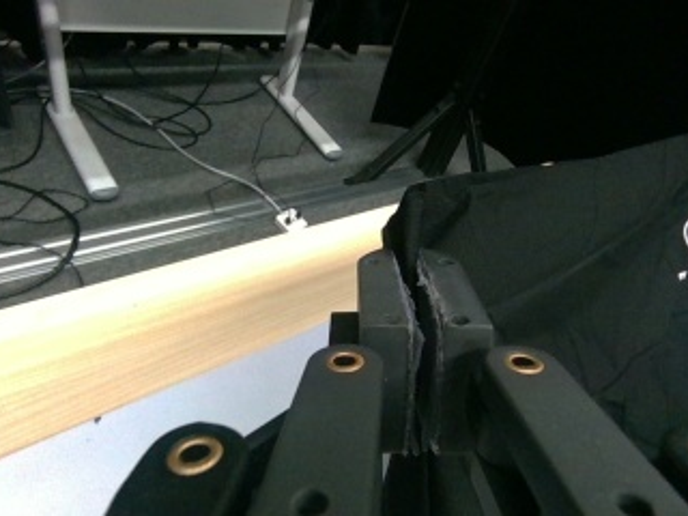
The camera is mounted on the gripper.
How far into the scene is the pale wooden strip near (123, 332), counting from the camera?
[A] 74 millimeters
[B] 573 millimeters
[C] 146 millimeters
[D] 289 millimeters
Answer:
D
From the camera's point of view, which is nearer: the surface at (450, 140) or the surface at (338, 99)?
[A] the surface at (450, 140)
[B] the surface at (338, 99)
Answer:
A
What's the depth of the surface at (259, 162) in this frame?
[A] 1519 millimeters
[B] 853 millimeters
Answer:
A
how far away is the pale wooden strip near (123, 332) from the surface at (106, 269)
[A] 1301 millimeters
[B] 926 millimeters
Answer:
B
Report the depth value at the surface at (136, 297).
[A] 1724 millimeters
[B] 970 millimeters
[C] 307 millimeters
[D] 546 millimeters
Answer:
C
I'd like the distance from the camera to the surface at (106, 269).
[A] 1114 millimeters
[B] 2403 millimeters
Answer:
A
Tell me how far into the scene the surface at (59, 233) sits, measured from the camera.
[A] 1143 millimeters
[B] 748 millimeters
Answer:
A
